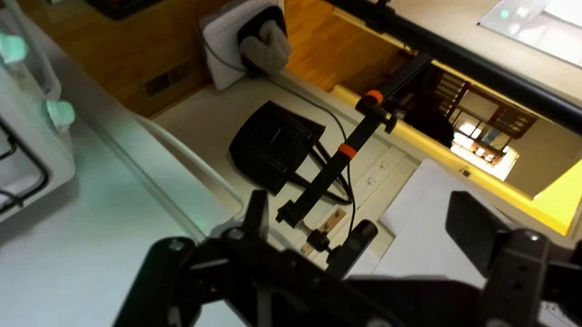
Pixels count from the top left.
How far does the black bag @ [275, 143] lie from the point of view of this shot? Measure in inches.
67.8 inches

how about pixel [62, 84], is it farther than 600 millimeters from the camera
Yes

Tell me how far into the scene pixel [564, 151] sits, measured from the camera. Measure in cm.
189.4 centimeters

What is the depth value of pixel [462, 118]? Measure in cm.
240.6 centimeters

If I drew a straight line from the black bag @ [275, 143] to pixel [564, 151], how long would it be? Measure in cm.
163.7 centimeters

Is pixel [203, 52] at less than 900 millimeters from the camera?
No

